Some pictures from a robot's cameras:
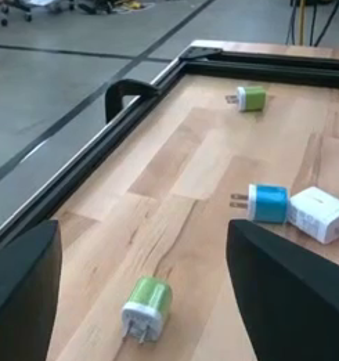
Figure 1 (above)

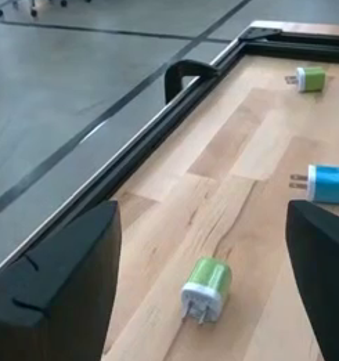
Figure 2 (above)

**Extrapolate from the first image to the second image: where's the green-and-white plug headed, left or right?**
Right

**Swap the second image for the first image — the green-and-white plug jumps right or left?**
Left

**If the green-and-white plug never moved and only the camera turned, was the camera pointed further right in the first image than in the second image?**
Yes

